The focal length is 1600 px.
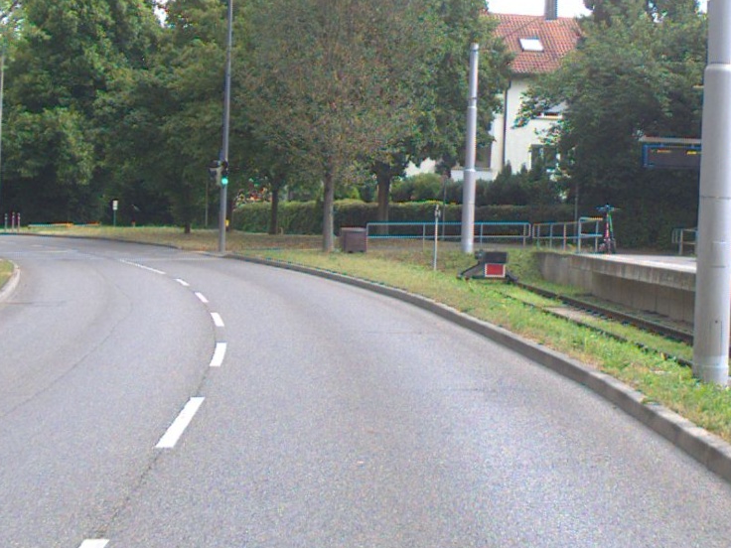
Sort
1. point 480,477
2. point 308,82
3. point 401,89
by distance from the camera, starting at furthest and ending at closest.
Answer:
1. point 308,82
2. point 401,89
3. point 480,477

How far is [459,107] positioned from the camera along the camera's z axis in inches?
2419

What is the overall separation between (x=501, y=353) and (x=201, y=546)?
35.8 ft

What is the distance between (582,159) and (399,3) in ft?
48.3

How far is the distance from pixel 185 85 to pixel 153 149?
16.4 feet

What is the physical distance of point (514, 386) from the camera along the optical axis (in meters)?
14.9

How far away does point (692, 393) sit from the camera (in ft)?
42.3

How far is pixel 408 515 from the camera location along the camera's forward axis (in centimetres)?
839

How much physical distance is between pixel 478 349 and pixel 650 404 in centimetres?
665

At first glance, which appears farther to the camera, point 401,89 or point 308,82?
point 308,82

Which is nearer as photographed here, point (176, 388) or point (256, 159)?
point (176, 388)

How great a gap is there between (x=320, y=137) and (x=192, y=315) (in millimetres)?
26408

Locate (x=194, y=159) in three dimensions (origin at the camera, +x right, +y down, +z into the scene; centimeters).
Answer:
(-693, -443, 6514)

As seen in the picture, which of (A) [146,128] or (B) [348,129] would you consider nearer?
(B) [348,129]

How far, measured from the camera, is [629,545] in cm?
773

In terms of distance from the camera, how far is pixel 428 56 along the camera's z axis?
4865 cm

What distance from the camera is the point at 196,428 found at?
11689mm

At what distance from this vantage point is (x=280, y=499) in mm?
8922

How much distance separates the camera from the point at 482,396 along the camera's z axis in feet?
46.5

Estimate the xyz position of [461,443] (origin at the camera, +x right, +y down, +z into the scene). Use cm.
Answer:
(67, 111, 1109)

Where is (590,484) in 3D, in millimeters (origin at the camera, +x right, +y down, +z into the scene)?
(1331, 1185, 9485)

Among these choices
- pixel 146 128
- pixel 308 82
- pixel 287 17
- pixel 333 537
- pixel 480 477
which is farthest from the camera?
pixel 146 128

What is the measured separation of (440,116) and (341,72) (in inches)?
380
